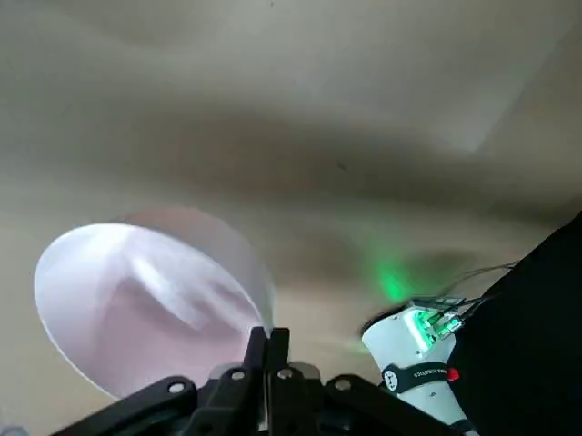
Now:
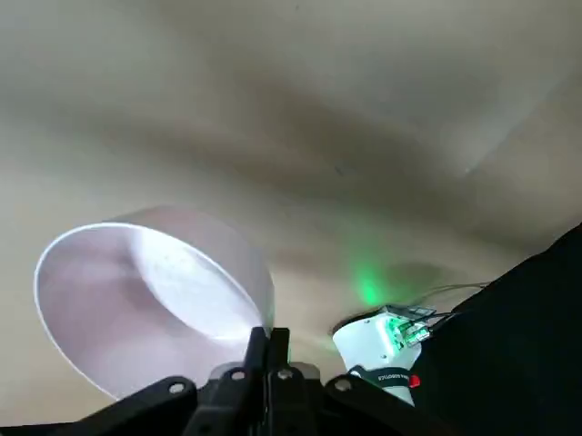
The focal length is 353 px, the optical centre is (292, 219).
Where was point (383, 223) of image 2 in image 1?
[393, 215]
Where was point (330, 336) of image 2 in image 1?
[359, 337]
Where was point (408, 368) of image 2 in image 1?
[445, 361]
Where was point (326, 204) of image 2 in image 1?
[330, 203]
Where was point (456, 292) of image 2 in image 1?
[484, 276]
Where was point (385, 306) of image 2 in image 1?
[411, 300]
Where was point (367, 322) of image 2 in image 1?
[395, 318]
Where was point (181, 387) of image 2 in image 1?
on the gripper
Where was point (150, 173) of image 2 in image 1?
[151, 196]
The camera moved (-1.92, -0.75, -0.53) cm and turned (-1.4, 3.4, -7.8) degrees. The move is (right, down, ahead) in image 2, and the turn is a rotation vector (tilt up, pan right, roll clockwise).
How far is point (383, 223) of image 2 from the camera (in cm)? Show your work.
Match in image 1: (393, 215)
Lens distortion: small
Without the rotation = (393, 215) rotated by (1.4, -3.4, 7.8) degrees = (371, 219)
Shift in x = 371 - 383 = -12 px
Pixels from centre = 371 - 292 = 79 px
Depth = (focal length · move right - pixels from centre · move ahead) / shift = (353 · (-1.92) - 79 · (-0.53)) / (-12) = (-677.76 - (-41.87)) / (-12) = -635.89 / (-12) = 53.0 cm
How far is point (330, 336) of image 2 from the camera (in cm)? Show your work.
Match in image 1: (359, 337)
Lens distortion: small
Without the rotation = (359, 337) rotated by (1.4, -3.4, 7.8) degrees = (321, 333)
Shift in x = 321 - 330 = -9 px, too small to triangulate
Depth ≈ 82.6 cm
